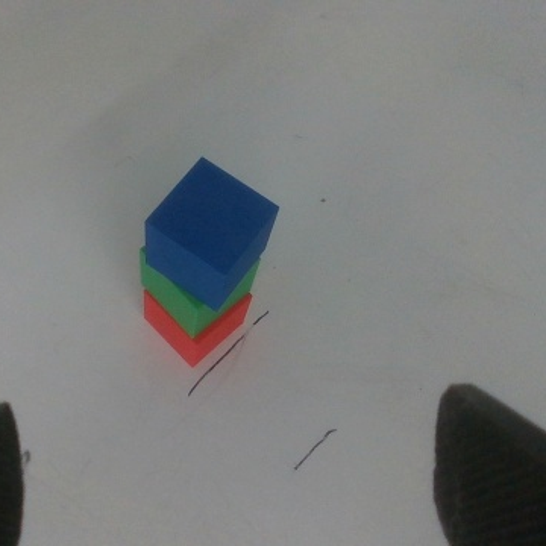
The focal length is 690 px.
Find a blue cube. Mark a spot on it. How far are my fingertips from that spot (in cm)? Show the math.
Where the fingertips would meet: at (233, 452), depth ~ 11.9 cm
Blue cube: at (213, 220), depth ~ 34.9 cm
Forward = object depth - fingertip depth = 34.9 - 11.9 = 23.0 cm
Right of the fingertips ~ -0.3 cm
Down from the fingertips ~ -5.8 cm
Straight-line distance = sqrt(forward**2 + right**2 + down**2) = sqrt(23.0**2 + (-0.3)**2 + (-5.8)**2) = 23.7 cm
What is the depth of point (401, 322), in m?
0.502
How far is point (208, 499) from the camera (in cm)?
43.6
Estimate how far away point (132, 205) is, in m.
0.537
